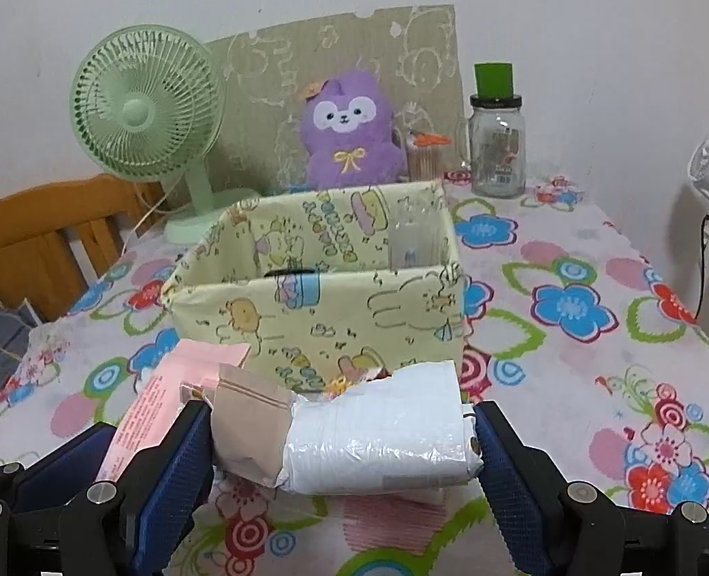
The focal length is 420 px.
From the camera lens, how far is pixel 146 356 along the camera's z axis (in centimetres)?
36.4

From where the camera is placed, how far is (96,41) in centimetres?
56.7

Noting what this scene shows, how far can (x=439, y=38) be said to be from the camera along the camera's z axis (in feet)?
1.86

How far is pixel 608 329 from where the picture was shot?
0.30 metres

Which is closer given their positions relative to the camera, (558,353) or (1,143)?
(558,353)

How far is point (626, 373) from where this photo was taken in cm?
26.2

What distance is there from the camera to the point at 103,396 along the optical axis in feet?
1.05

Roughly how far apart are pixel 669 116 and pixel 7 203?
1.41m

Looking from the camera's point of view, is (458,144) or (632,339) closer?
(632,339)

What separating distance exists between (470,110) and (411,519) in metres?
0.61

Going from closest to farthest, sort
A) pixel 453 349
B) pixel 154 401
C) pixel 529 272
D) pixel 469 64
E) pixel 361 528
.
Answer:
pixel 154 401
pixel 361 528
pixel 453 349
pixel 529 272
pixel 469 64

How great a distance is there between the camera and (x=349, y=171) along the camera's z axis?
1.823 feet

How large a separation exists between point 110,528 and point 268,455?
54mm

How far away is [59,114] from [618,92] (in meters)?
1.05

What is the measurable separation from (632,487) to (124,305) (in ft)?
1.74

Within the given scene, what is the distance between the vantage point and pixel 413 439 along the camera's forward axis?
0.338 feet

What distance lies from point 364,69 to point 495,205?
299mm

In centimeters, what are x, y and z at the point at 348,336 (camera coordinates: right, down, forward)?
(-0.4, 3.0, 26.1)

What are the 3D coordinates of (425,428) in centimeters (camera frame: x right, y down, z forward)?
(1.9, 3.7, 10.4)

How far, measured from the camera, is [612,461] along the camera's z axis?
206mm

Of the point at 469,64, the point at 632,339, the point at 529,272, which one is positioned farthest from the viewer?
the point at 469,64

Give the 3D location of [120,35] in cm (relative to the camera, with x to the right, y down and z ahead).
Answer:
(-28.4, -31.4, 38.8)

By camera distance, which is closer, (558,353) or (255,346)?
(255,346)
